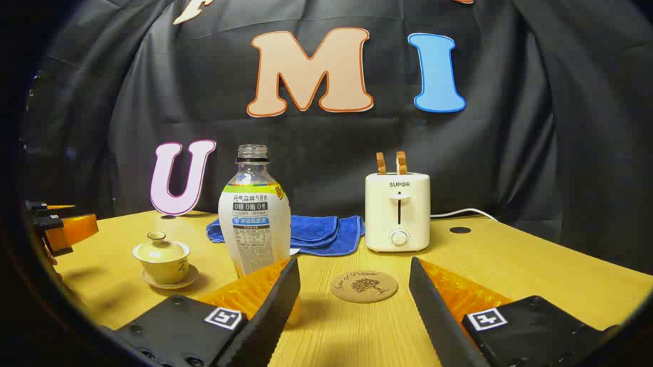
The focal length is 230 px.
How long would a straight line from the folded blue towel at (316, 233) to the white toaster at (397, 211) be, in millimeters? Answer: 196 millimeters
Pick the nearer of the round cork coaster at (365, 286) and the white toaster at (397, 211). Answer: the round cork coaster
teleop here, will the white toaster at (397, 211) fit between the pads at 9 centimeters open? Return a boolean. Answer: false
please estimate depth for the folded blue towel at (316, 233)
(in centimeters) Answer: 47.9 centimeters
